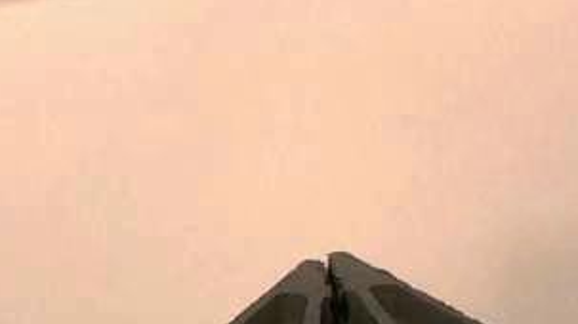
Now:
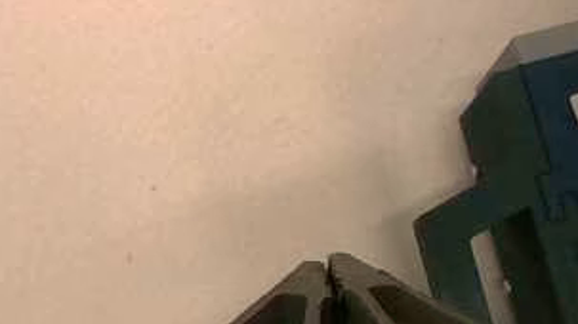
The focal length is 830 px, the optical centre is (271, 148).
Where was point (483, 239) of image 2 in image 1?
out of view
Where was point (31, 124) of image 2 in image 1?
out of view
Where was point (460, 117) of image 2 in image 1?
out of view
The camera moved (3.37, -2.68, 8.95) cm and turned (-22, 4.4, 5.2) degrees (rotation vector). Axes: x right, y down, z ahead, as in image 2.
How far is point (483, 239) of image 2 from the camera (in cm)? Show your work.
Same point in image 1: out of view, so can't triangulate
Depth ≈ 30.3 cm
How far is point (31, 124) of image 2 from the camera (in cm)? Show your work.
Same point in image 1: out of view, so can't triangulate
Depth ≈ 38.0 cm
